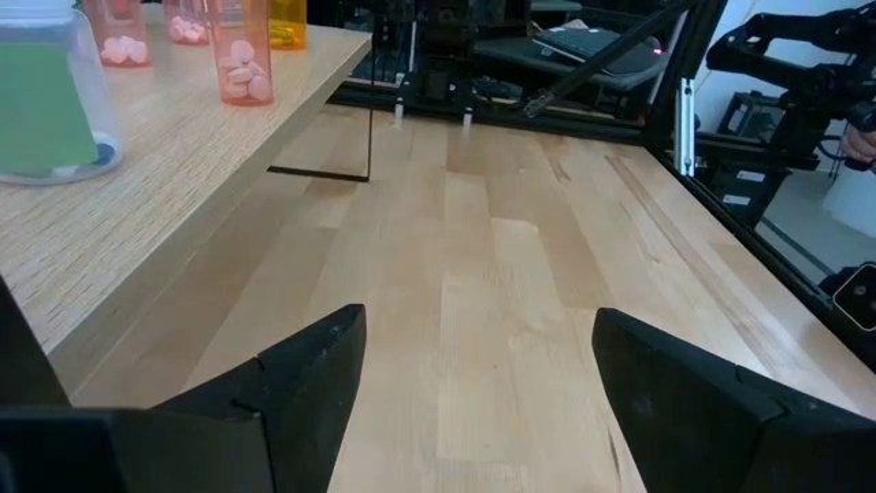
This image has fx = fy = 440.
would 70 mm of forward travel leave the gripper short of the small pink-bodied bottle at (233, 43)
yes
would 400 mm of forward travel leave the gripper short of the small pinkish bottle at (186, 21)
no
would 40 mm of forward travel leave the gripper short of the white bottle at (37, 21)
no
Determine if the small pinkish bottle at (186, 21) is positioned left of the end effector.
yes
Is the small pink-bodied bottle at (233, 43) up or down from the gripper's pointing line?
up
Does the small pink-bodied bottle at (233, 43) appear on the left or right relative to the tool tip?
left
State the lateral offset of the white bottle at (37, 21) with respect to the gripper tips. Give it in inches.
4.1 in left
